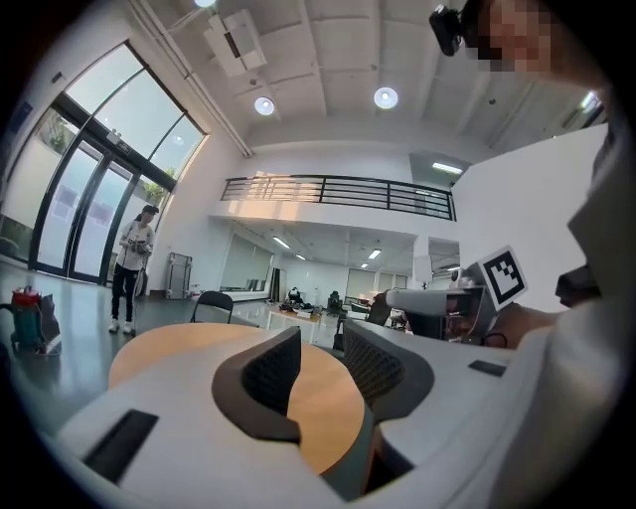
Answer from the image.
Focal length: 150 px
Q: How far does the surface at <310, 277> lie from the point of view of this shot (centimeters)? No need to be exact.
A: Depth: 656 centimeters.
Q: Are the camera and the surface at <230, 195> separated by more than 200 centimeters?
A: Yes.
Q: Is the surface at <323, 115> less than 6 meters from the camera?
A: Yes.
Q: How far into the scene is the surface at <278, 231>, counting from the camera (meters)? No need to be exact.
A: Its depth is about 4.42 meters.
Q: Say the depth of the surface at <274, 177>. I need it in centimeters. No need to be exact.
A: Roughly 350 centimeters from the viewpoint.
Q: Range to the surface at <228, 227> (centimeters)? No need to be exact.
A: 427 centimeters.
